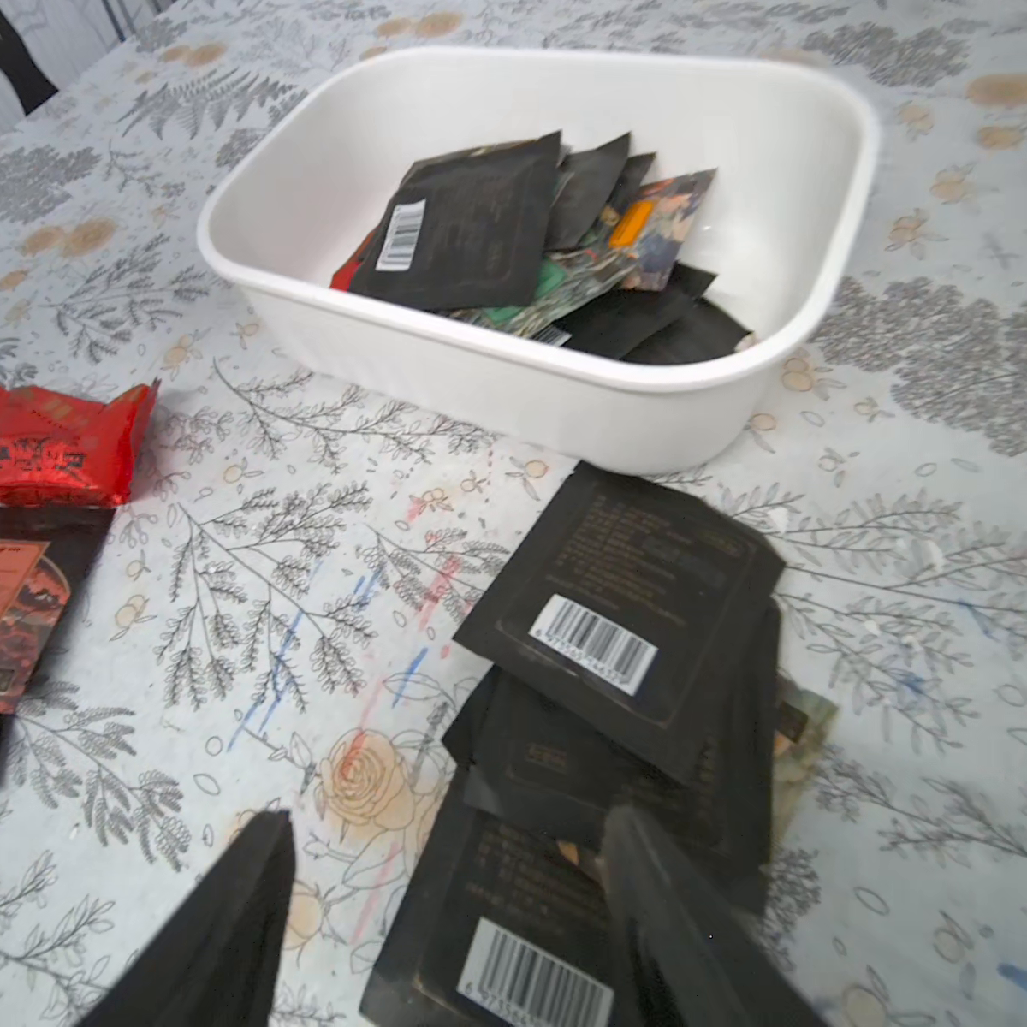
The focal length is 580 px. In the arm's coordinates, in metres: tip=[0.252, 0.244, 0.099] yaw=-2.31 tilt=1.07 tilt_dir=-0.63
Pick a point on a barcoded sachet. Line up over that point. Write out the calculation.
Barcoded sachet: at (507, 942)
Where the gripper would land: (503, 879)
Gap right in the picture ≈ 0.001 m
Gap up in the picture ≈ -0.013 m
Picture right, in the arm's axes = (cos(yaw), sin(yaw)) = (cos(-2.31), sin(-2.31)) = (-0.674, -0.739)
Picture up, in the arm's axes = (-sin(yaw), cos(yaw)) = (0.739, -0.674)
Move = gap right × picture right + gap up × picture up = 0.001 × (-0.674, -0.739) + (-0.013) × (0.739, -0.674) = (-0.010, 0.008) m
Target = tip + move = (0.252, 0.244) + (-0.010, 0.008) = (0.242, 0.252) m
Distance to move = √((-0.010)² + 0.008²) = 0.013 m
Lined up to begin with (within 0.02 m)? 0.013 < 0.02, so yes
